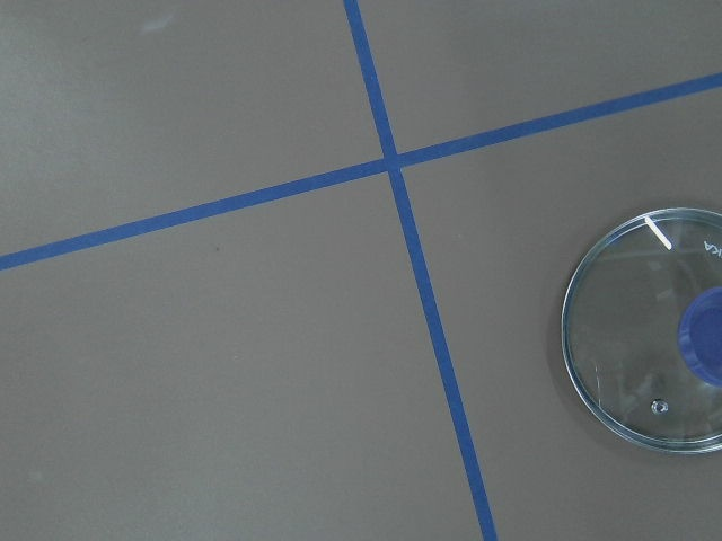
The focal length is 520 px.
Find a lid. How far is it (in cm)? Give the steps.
Location: (643, 303)
Edge pixels: (641, 215), (641, 444)
Apparent size = 444 - 215 = 229 px
True size ≈ 16.4 cm
Depth = focal length * true size / apparent size = 520 * 16.4 / 229 = 37.2 cm
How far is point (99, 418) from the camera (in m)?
0.381
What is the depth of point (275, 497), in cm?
37.9
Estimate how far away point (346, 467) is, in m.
0.379
